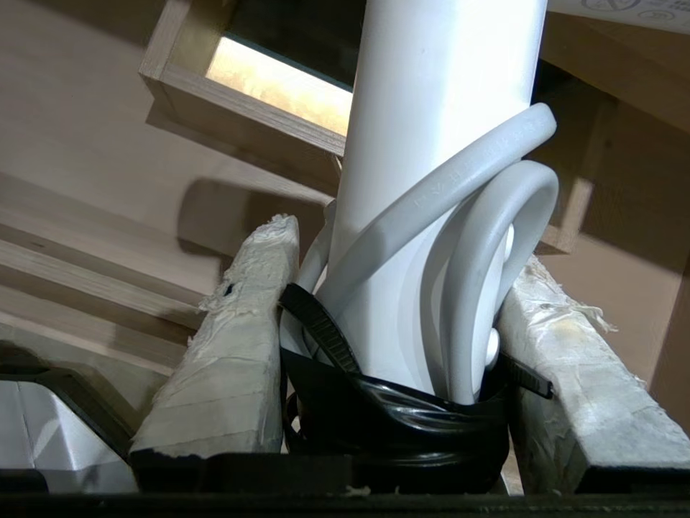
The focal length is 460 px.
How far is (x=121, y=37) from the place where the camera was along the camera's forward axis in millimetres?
458

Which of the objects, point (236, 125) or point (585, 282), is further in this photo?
point (585, 282)

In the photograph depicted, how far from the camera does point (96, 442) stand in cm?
46.1

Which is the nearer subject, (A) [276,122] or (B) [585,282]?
(A) [276,122]

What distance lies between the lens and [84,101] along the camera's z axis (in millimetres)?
450

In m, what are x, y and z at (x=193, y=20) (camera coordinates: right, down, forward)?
(-0.134, -0.211, 0.410)

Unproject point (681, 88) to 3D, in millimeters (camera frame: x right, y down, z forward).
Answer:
(267, -135, 363)

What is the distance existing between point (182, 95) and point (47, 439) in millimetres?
350

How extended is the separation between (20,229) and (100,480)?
25.9 centimetres

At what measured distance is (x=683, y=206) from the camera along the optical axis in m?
0.60

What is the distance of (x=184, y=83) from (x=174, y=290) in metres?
0.19

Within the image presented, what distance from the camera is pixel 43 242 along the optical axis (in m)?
0.44

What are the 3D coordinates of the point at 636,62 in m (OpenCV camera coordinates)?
(0.224, -0.151, 0.352)

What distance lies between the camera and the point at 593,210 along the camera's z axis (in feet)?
1.90

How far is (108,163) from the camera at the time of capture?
0.45m

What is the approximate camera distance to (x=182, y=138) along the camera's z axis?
466mm

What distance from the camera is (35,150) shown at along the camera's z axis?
44.2cm

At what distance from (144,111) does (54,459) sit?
35.0 cm

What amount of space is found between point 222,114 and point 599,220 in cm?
47.0

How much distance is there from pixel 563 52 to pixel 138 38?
0.40m

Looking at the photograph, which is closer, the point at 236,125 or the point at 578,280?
the point at 236,125
